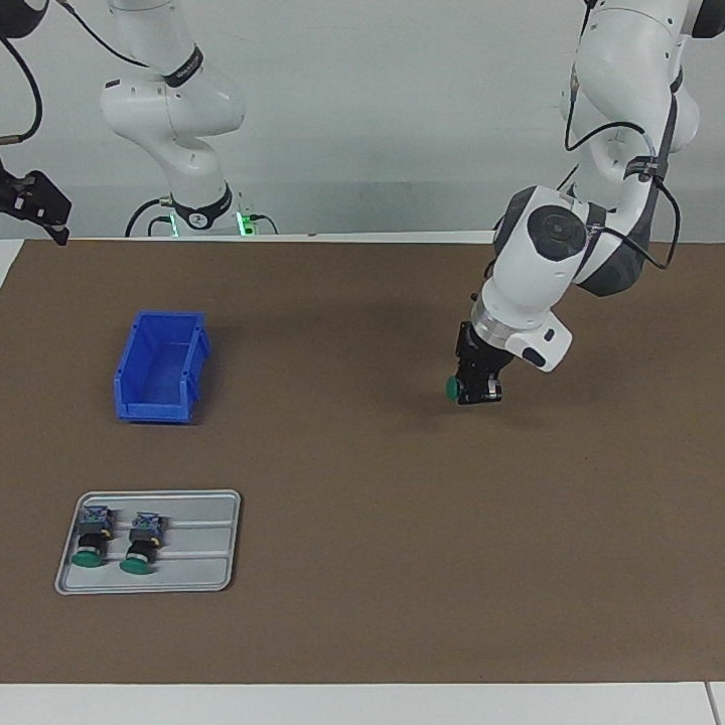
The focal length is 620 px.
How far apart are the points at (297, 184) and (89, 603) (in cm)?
135.1
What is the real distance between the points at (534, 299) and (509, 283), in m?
0.034
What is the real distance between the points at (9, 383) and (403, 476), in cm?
67.6
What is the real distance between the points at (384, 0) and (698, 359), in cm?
108.1
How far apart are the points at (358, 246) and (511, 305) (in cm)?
58.1
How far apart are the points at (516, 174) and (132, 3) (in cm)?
120.9
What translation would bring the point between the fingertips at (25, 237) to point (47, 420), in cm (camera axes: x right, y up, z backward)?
-12.3, -24.0, -26.4
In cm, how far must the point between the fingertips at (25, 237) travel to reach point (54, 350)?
39.9
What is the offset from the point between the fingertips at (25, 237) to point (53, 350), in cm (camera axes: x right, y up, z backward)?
-15.8, -12.7, -34.5
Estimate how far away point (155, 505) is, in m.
0.914
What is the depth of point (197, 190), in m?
1.224
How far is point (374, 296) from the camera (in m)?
1.166
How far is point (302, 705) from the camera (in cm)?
76.9
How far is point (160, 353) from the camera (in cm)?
107.1
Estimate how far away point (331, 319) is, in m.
1.133
